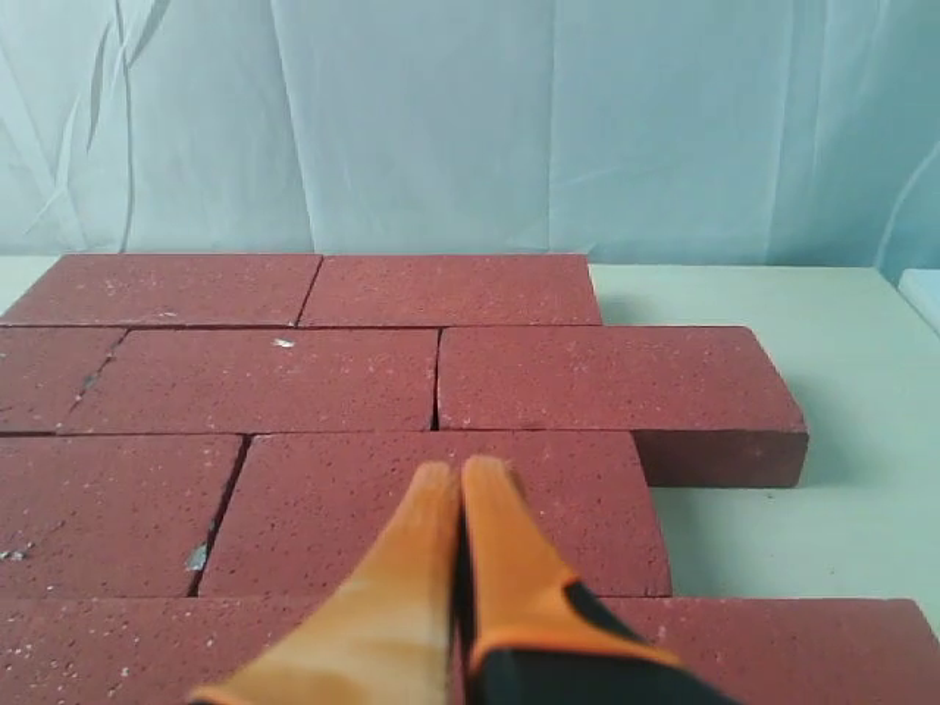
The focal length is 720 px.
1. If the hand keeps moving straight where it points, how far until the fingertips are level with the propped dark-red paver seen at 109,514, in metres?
Roughly 0.245 m.
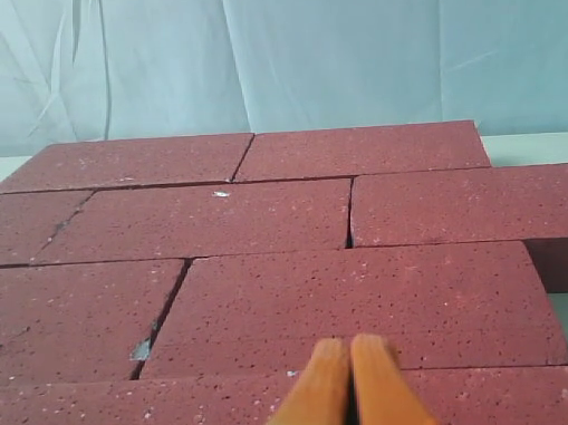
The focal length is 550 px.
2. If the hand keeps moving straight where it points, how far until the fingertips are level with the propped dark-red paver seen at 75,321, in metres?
Roughly 0.213 m.
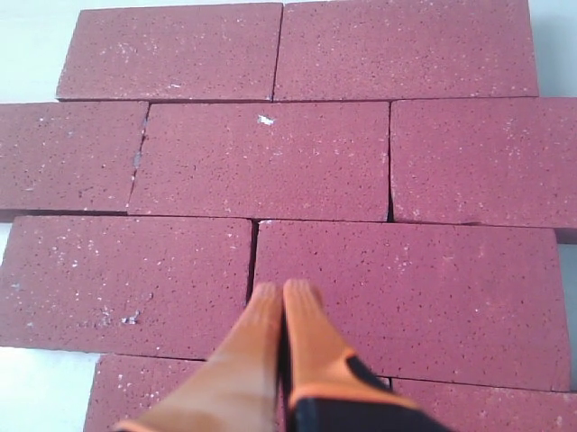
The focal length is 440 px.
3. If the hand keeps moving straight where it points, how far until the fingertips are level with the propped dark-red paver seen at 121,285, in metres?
Roughly 0.243 m.
